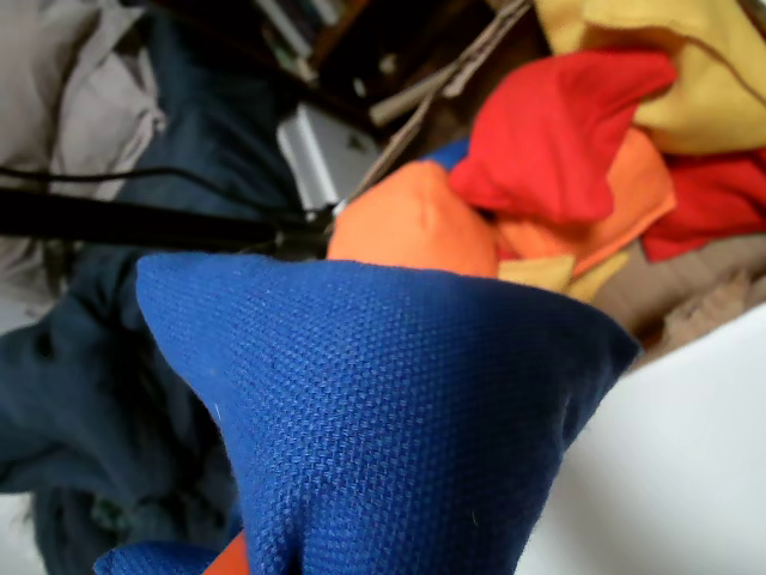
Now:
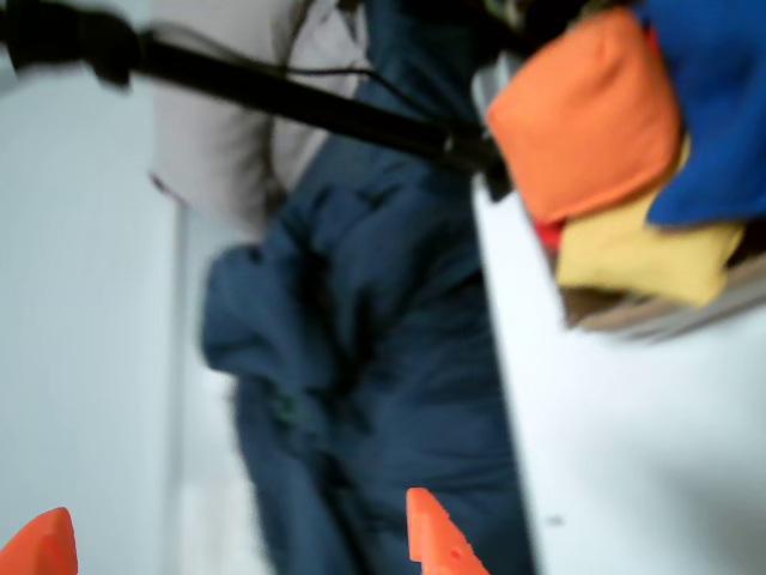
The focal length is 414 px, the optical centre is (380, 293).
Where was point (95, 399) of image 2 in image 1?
out of view
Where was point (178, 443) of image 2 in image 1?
out of view
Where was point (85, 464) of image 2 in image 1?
out of view
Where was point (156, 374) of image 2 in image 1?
out of view
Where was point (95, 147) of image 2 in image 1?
out of view
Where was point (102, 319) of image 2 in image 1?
out of view
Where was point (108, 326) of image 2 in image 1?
out of view
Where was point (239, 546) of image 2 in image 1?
out of view
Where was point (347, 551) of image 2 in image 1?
out of view
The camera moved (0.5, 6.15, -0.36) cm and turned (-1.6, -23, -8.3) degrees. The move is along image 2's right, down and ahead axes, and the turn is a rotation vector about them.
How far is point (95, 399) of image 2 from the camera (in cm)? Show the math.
Match in image 1: out of view, so can't triangulate
Depth by eye ≈ 101.6 cm
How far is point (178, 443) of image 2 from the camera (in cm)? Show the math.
Match in image 1: out of view, so can't triangulate
Depth by eye ≈ 99.8 cm
